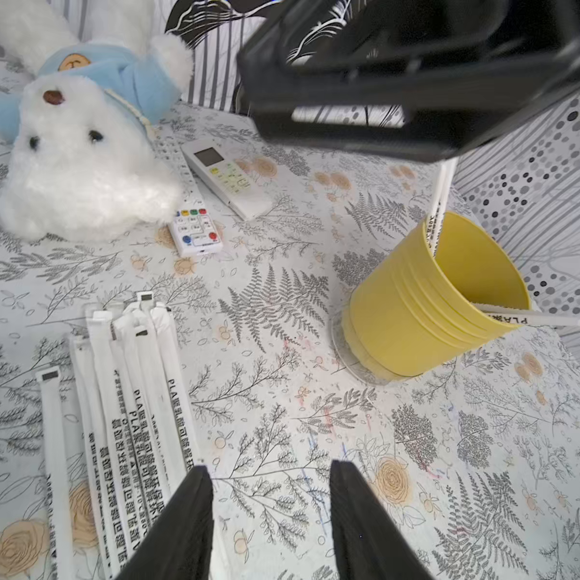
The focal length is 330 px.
Q1. Panning a tight window horizontally from the remote at pixel 219,172 toward the soft toy at pixel 90,184: is that a pan to the left or right?
A1. Left

Q2. If you crop this photo from the top edge downward, is the yellow cup at pixel 412,321 the last of the two to be cut away, compared with the soft toy at pixel 90,184?
A2. Yes

Q3. If you flipped this picture across its vertical axis, on which side of the soft toy at pixel 90,184 would the yellow cup at pixel 412,321 be: right or left?
A3. Left

Q4. Listing them right to left as the camera sees them, which should I name first, the remote at pixel 219,172 or the yellow cup at pixel 412,321?
A4. The yellow cup

Q5. Cutting away the image from the bottom up, is the soft toy at pixel 90,184 gone before the yellow cup at pixel 412,321?
A5. No

Q6. Is the claim 'the remote at pixel 219,172 is nearer the camera than the yellow cup at pixel 412,321' true?
A6. No

